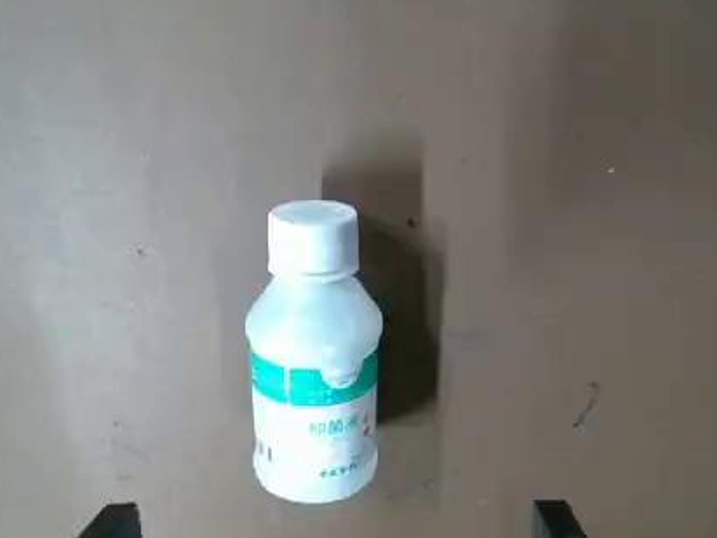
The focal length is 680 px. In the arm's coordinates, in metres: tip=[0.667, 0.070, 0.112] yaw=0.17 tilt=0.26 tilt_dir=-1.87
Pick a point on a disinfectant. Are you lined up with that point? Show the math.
Disinfectant: pixel (312, 364)
Where the gripper would land: (383, 351)
Offset right in the image ≈ -0.022 m
Offset up in the image ≈ 0.003 m
Image right, in the arm's axes = (cos(yaw), sin(yaw)) = (cos(0.17), sin(0.17)) = (0.986, 0.169)
Image up, in the arm's axes = (-sin(yaw), cos(yaw)) = (-0.169, 0.986)
Move = offset right × image right + offset up × image up = -0.022 × (0.986, 0.169) + 0.003 × (-0.169, 0.986) = (-0.022, -0.001) m
New position = tip + move = (0.667, 0.070) + (-0.022, -0.001) = (0.645, 0.069) m
Length of the move = √((-0.022)² + (-0.001)²) = 0.022 m
Lined up (within 0.02 m)? 0.022 ≥ 0.02, so no
